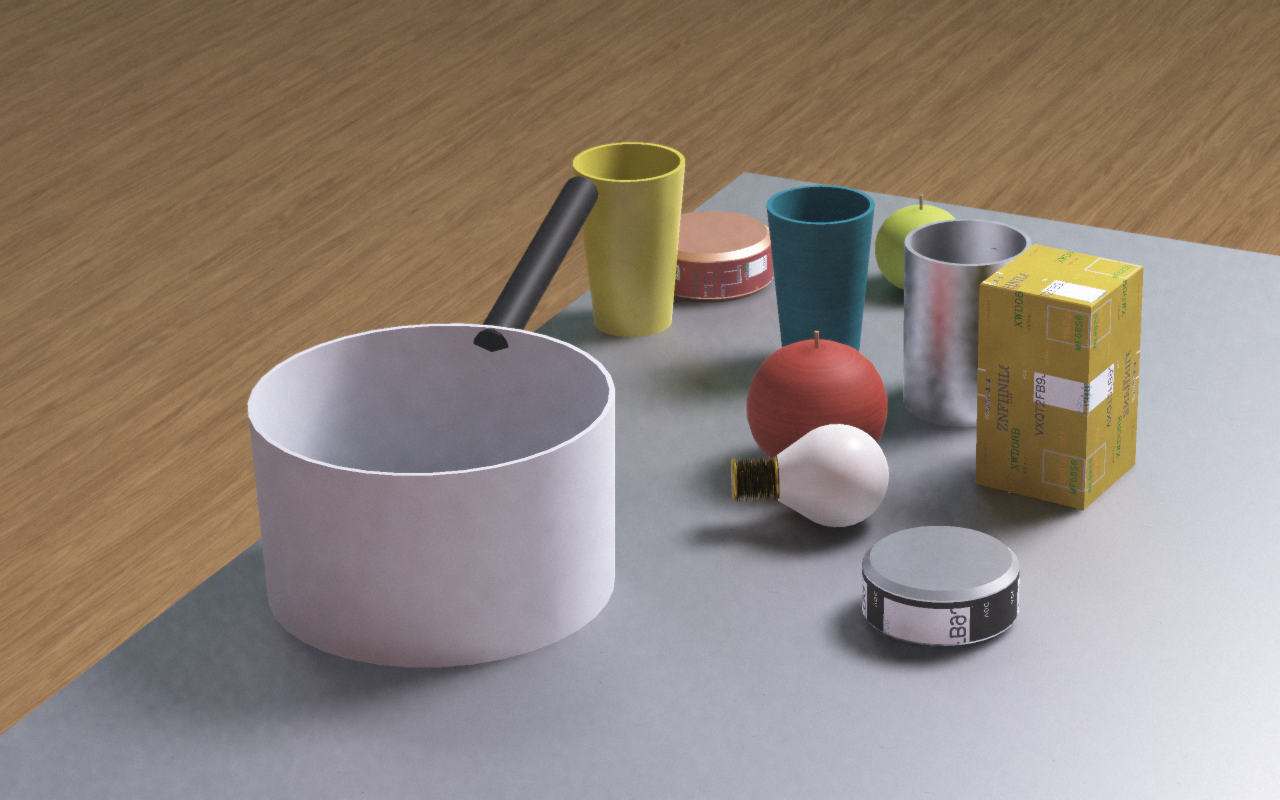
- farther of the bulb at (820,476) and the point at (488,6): point at (488,6)
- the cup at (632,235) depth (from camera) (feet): 7.2
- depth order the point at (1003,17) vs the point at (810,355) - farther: point at (1003,17)
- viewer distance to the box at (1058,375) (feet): 6.4
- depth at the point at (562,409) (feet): 6.4
